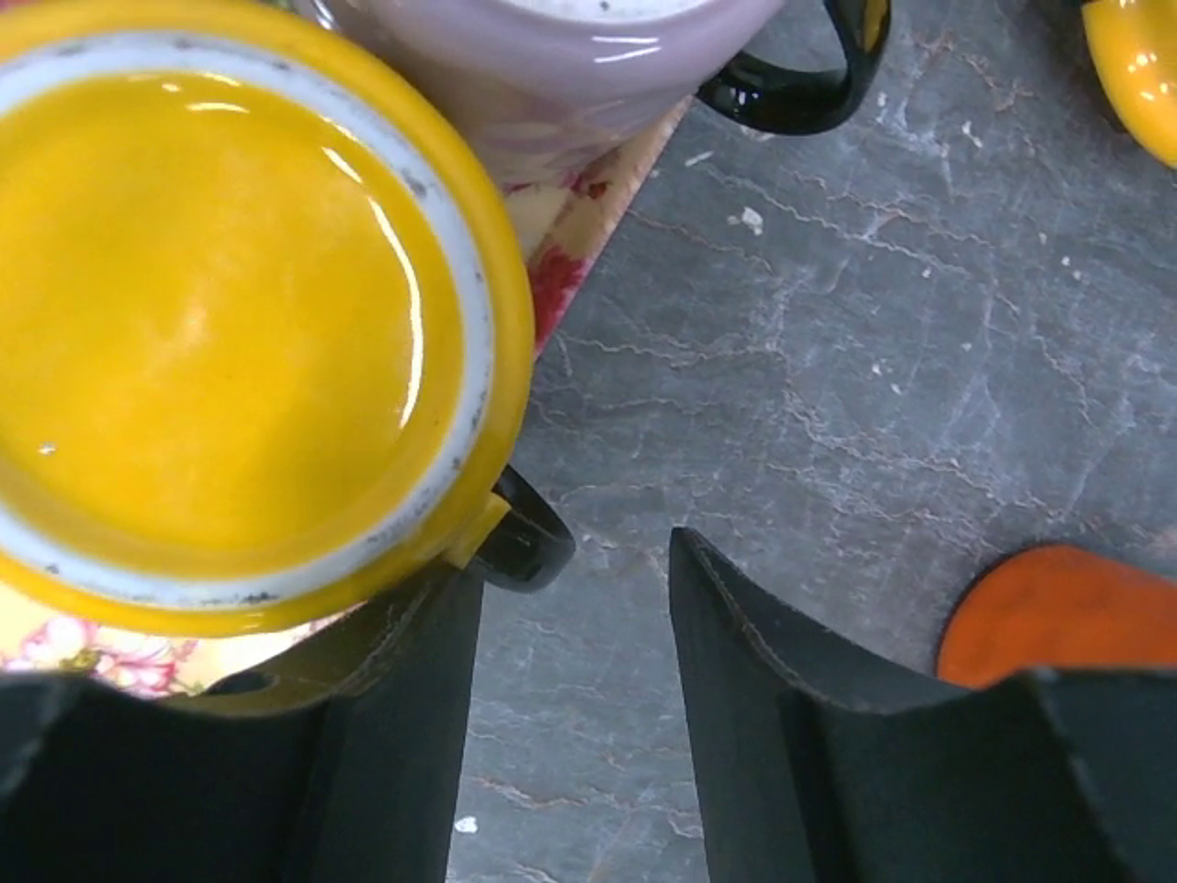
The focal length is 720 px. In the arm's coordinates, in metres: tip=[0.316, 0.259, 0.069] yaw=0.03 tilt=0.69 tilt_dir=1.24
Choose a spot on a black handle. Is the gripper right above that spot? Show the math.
Black handle: pixel (525, 536)
Spot straight below the gripper: (521, 475)
Offset right in the picture ≈ -0.015 m
Offset up in the picture ≈ 0.011 m (as if seen from straight overhead; perspective puts the point's pixel below the landing spot)
Picture right, in the arm's axes = (cos(yaw), sin(yaw)) = (cos(0.03), sin(0.03)) = (1.000, 0.030)
Picture up, in the arm's axes = (-sin(yaw), cos(yaw)) = (-0.030, 1.000)
Move = offset right * picture right + offset up * picture up = -0.015 * (1.000, 0.030) + 0.011 * (-0.030, 1.000) = (-0.015, 0.011) m
New position = tip + move = (0.316, 0.259) + (-0.015, 0.011) = (0.301, 0.270) m
Distance to move = sqrt((-0.015)^2 + 0.011^2) = 0.019 m
Lined up (within 0.02 m)? 0.019 < 0.02, so yes
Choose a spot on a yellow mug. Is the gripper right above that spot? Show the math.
Yellow mug: pixel (201, 315)
Spot straight below the gripper: (521, 475)
Offset right in the picture ≈ -0.058 m
Offset up in the picture ≈ 0.050 m
Picture right, in the arm's axes = (cos(yaw), sin(yaw)) = (cos(0.03), sin(0.03)) = (1.000, 0.030)
Picture up, in the arm's axes = (-sin(yaw), cos(yaw)) = (-0.030, 1.000)
Move = offset right * picture right + offset up * picture up = -0.058 * (1.000, 0.030) + 0.050 * (-0.030, 1.000) = (-0.060, 0.048) m
New position = tip + move = (0.316, 0.259) + (-0.060, 0.048) = (0.256, 0.307) m
Distance to move = sqrt((-0.060)^2 + 0.048^2) = 0.077 m
Lined up (within 0.02 m)? 0.077 >= 0.02, so no
